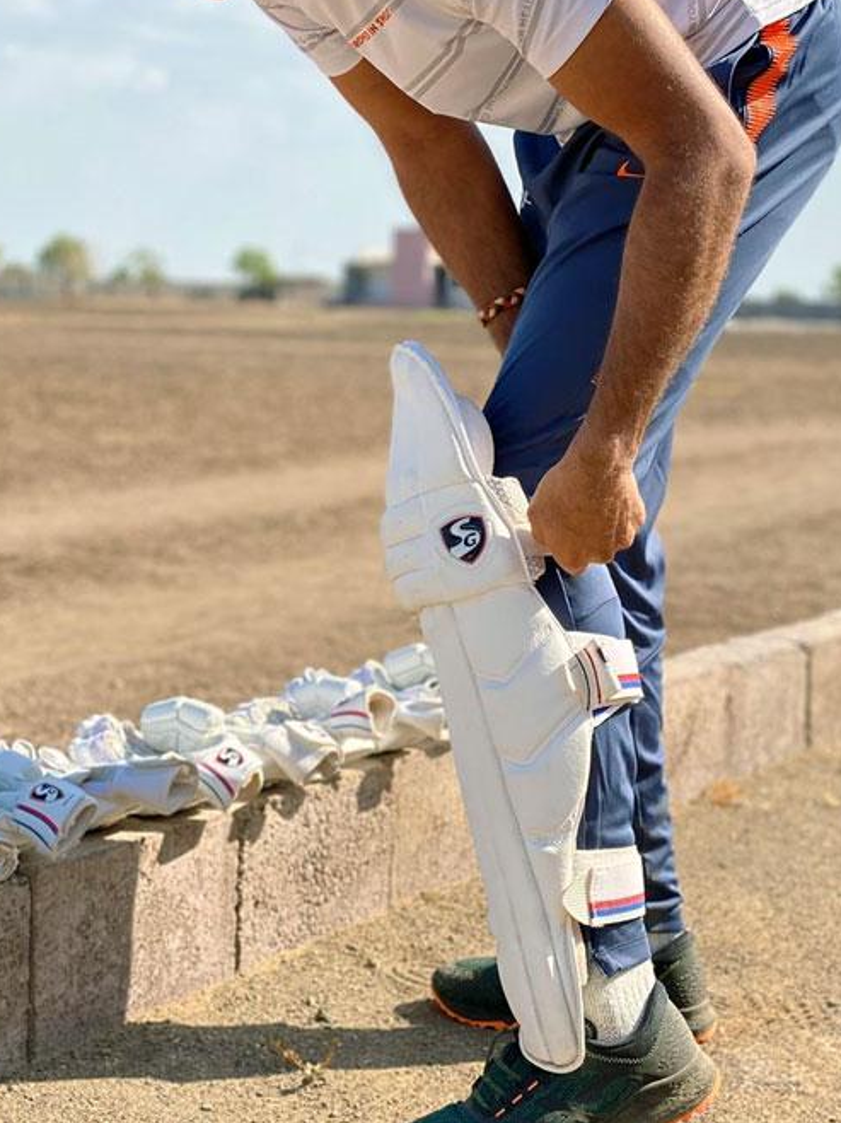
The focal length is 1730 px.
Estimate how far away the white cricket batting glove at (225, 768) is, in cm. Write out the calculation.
Opposite edges: (218, 740), (246, 802)
True size: about 11.9 cm
Apparent size = sqrt((246 - 218)^2 + (802 - 740)^2) = 68 px
Distance from the camera = focal length * true size / apparent size = 1730 * 11.9 / 68 = 302.8 cm
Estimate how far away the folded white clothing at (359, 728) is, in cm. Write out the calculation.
Opposite edges: (359, 684), (359, 759)
True size: about 14.3 cm
Apparent size = 759 - 684 = 75 px
Distance from the camera = focal length * true size / apparent size = 1730 * 14.3 / 75 = 329.9 cm
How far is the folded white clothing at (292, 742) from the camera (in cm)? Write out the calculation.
Opposite edges: (256, 698), (315, 781)
True size: about 18.6 cm
Apparent size = sqrt((315 - 256)^2 + (781 - 698)^2) = 102 px
Distance from the camera = focal length * true size / apparent size = 1730 * 18.6 / 102 = 315.5 cm
